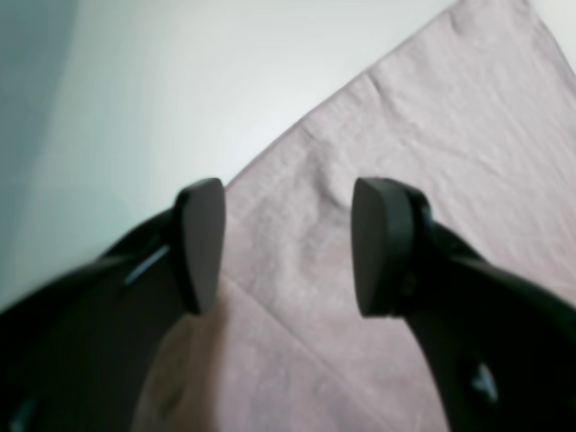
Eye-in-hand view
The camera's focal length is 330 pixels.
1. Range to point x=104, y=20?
171 mm.
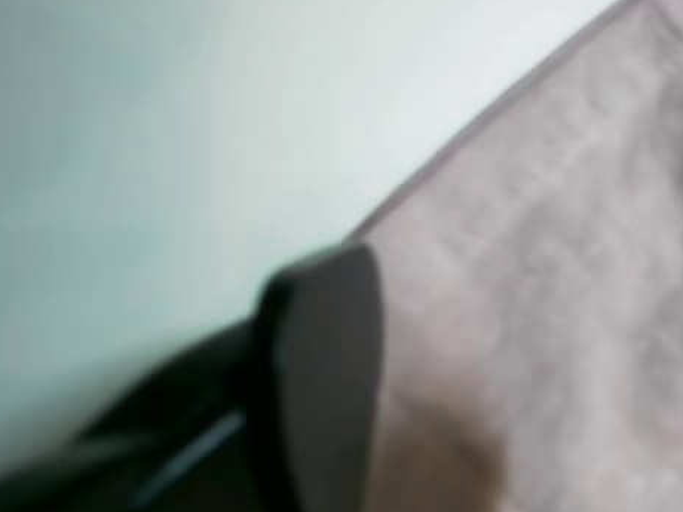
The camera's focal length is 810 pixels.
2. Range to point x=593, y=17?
160 mm.
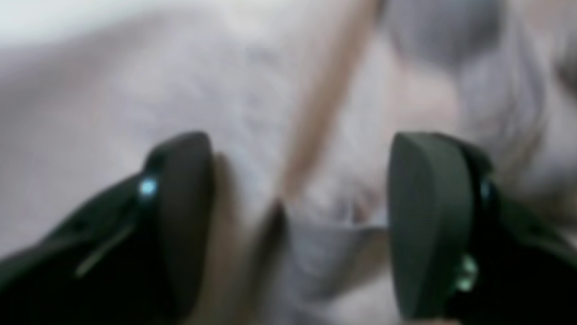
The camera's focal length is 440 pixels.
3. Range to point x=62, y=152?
140 mm.
